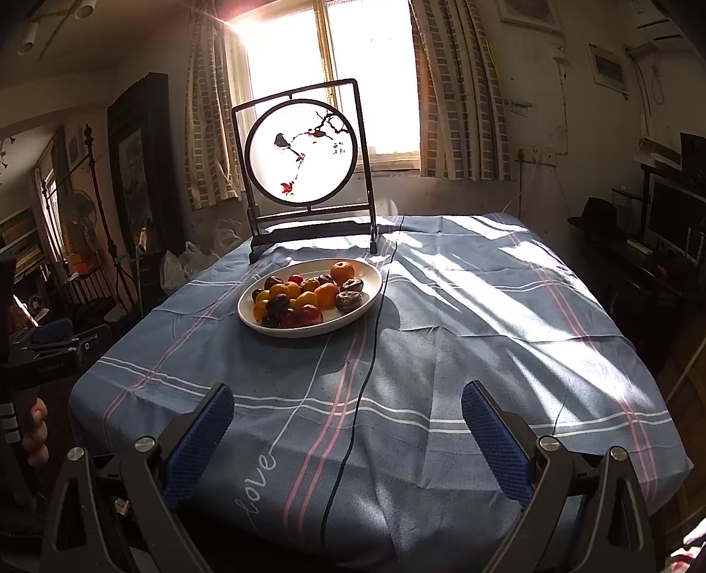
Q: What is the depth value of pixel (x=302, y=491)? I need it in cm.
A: I'd say 19.2 cm.
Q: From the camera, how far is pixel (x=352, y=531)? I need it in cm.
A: It's about 15.8 cm away.
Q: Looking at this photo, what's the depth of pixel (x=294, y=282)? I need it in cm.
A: Approximately 54.6 cm.
